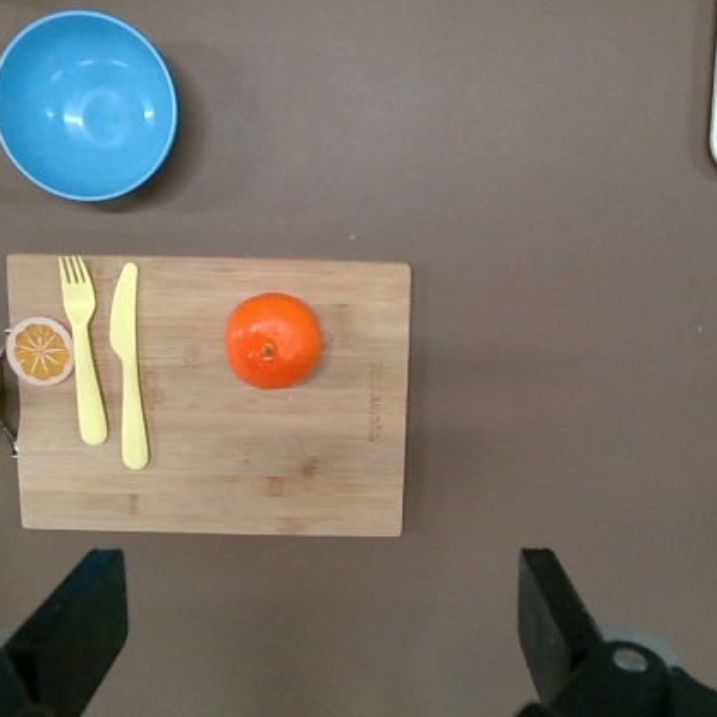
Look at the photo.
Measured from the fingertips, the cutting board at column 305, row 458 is 41 cm away.
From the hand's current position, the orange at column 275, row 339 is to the left.
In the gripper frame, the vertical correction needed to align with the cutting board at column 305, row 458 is 10 cm down.
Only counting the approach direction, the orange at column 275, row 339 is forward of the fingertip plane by 34 cm.
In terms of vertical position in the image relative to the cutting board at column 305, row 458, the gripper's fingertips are further down.
